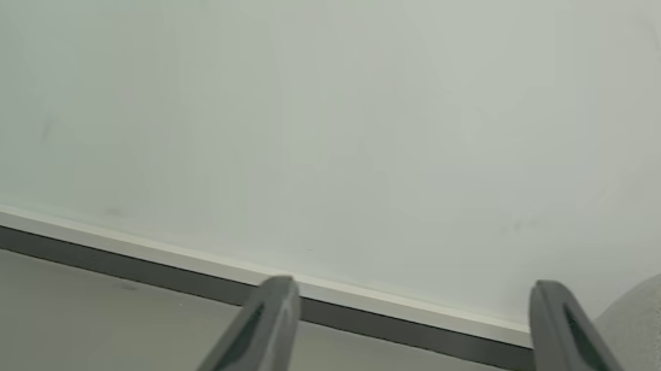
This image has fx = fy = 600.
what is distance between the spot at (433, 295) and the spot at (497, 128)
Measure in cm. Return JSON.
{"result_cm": 22.9}
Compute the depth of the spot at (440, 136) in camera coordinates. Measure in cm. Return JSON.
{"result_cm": 62.6}
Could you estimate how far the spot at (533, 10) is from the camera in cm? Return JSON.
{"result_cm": 55.0}
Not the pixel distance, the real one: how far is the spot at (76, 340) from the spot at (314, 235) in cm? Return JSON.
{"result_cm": 30.2}
